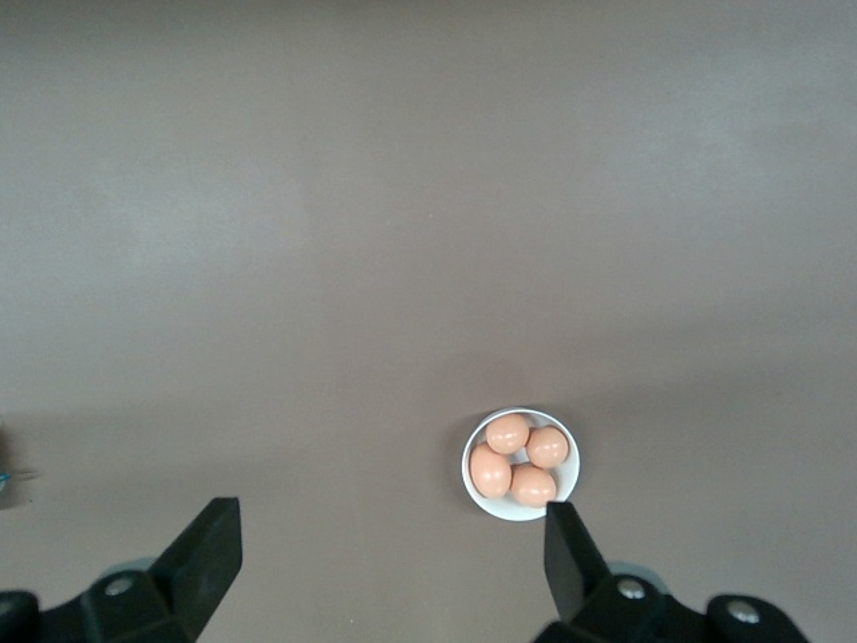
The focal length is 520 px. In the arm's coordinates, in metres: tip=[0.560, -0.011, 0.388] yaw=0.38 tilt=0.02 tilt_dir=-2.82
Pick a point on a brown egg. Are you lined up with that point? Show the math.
Brown egg: pixel (506, 434)
Spot straight below the gripper: (424, 338)
Error right in the picture ≈ 0.080 m
Error up in the picture ≈ -0.090 m
Picture right, in the arm's axes = (cos(yaw), sin(yaw)) = (cos(0.38), sin(0.38)) = (0.929, 0.371)
Picture up, in the arm's axes = (-sin(yaw), cos(yaw)) = (-0.371, 0.929)
Move = error right × picture right + error up × picture up = 0.080 × (0.929, 0.371) + (-0.090) × (-0.371, 0.929) = (0.108, -0.054) m
New position = tip + move = (0.560, -0.011) + (0.108, -0.054) = (0.668, -0.065) m
Distance to move = √(0.108² + (-0.054)²) = 0.121 m
Lined up (within 0.02 m)? 0.121 ≥ 0.02, so no
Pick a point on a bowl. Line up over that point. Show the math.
Bowl: pixel (504, 508)
Spot straight below the gripper: (424, 338)
Error right in the picture ≈ 0.080 m
Error up in the picture ≈ -0.172 m
Picture right, in the arm's axes = (cos(yaw), sin(yaw)) = (cos(0.38), sin(0.38)) = (0.929, 0.371)
Picture up, in the arm's axes = (-sin(yaw), cos(yaw)) = (-0.371, 0.929)
Move = error right × picture right + error up × picture up = 0.080 × (0.929, 0.371) + (-0.172) × (-0.371, 0.929) = (0.138, -0.130) m
New position = tip + move = (0.560, -0.011) + (0.138, -0.130) = (0.698, -0.141) m
Distance to move = √(0.138² + (-0.130)²) = 0.190 m
Lined up before the move (within 0.02 m)? 0.190 ≥ 0.02, so no
